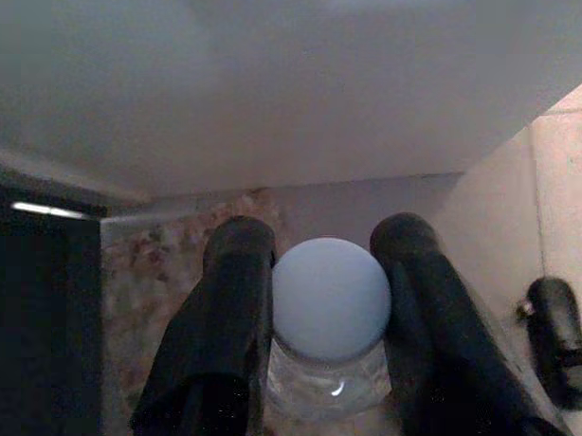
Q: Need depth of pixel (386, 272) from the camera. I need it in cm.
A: approximately 8.3 centimetres
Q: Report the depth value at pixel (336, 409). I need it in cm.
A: approximately 9.7 centimetres
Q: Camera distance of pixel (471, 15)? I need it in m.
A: approximately 0.221 metres
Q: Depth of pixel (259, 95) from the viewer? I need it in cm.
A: approximately 31.1 centimetres
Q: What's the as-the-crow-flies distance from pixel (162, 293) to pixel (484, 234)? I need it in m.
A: approximately 0.567 metres
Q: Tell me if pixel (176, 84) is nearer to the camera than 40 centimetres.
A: yes
